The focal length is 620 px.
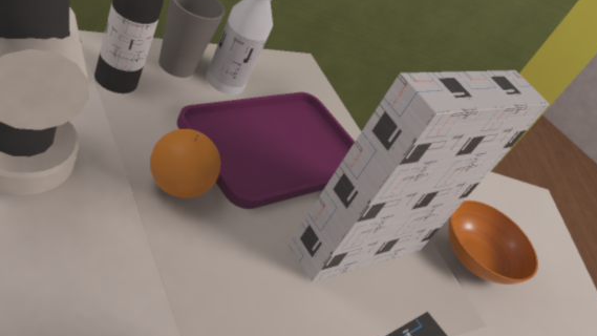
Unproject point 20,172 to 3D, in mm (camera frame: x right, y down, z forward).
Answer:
(-290, 5, 642)

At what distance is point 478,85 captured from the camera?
666mm

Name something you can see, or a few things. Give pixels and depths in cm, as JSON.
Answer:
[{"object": "bottle", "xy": [133, 15], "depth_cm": 76.8}, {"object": "tray", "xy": [271, 145], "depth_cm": 90.2}, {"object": "box", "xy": [413, 166], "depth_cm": 64.7}]

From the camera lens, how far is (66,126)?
71.5 cm

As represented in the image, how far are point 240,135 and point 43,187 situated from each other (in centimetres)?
30.0

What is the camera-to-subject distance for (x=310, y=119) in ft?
3.251

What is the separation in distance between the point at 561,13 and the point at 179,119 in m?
0.841

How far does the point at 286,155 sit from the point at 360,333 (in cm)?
28.8

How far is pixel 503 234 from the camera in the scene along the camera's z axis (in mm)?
955

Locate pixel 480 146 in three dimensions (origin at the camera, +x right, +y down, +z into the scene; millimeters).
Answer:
(203, -24, 699)

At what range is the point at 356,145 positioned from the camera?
2.191 ft

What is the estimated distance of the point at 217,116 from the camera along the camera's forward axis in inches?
35.36

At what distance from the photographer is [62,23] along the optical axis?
1.879 ft

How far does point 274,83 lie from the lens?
1.026 meters
